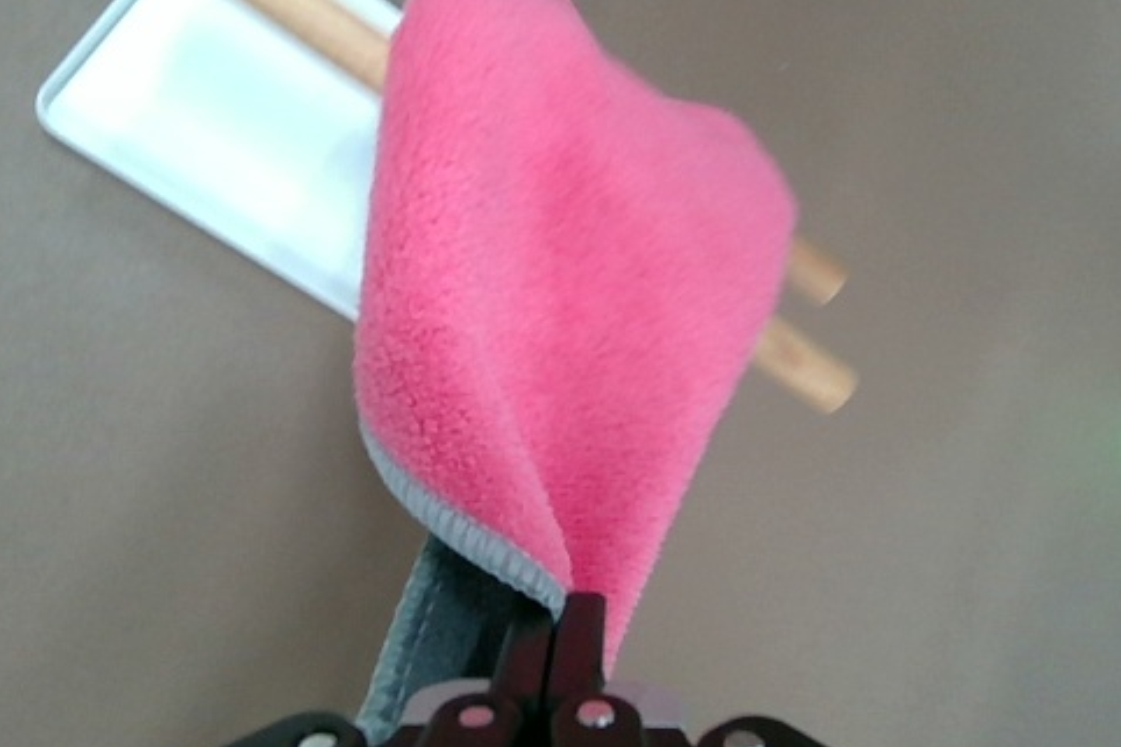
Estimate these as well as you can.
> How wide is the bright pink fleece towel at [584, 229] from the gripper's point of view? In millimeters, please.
Probably around 87 millimeters.
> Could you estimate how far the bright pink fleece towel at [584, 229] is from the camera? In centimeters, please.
Its depth is about 19.6 centimeters.
